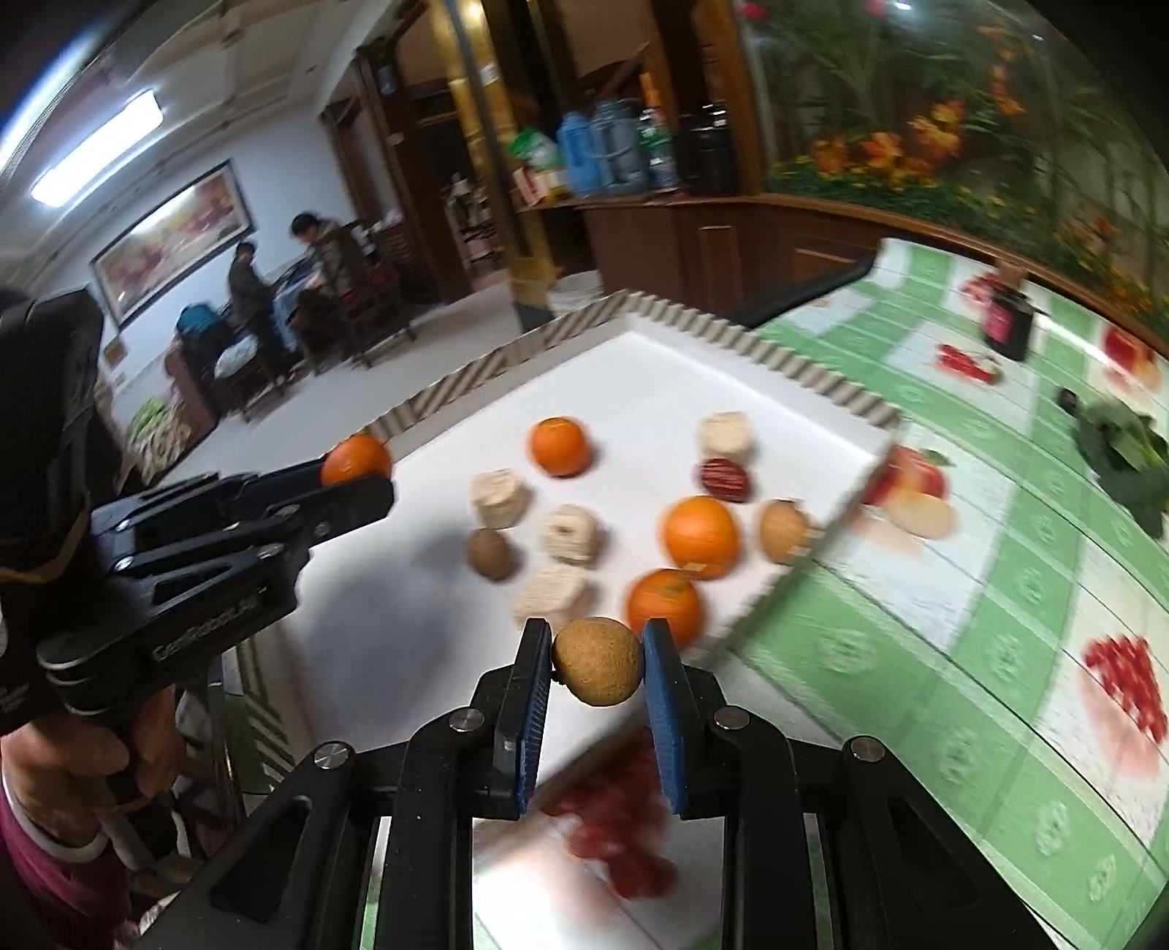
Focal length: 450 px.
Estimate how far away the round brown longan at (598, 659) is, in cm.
11.9
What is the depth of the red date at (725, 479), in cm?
20.9
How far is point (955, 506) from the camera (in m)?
0.182
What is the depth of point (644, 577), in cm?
16.4
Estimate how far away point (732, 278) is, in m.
1.231
